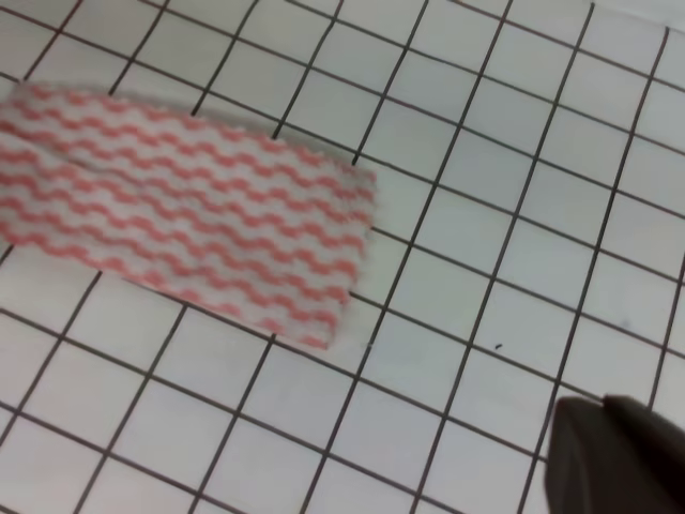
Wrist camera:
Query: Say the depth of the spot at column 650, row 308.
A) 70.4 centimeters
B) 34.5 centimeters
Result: B) 34.5 centimeters
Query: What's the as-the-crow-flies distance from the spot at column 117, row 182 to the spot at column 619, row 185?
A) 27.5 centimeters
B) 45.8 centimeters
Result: A) 27.5 centimeters
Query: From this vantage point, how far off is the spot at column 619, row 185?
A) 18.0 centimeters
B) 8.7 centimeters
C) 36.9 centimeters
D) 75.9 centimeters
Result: C) 36.9 centimeters
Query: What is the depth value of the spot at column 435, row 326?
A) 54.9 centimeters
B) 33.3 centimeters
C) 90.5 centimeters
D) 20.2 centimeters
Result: B) 33.3 centimeters
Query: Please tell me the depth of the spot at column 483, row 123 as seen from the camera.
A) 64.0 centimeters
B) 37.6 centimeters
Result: B) 37.6 centimeters
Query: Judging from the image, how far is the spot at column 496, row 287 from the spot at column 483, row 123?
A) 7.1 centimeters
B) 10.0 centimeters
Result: B) 10.0 centimeters
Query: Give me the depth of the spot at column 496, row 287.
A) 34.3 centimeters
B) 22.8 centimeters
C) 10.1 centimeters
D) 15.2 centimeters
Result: A) 34.3 centimeters
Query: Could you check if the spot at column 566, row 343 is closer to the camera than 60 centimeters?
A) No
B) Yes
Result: B) Yes
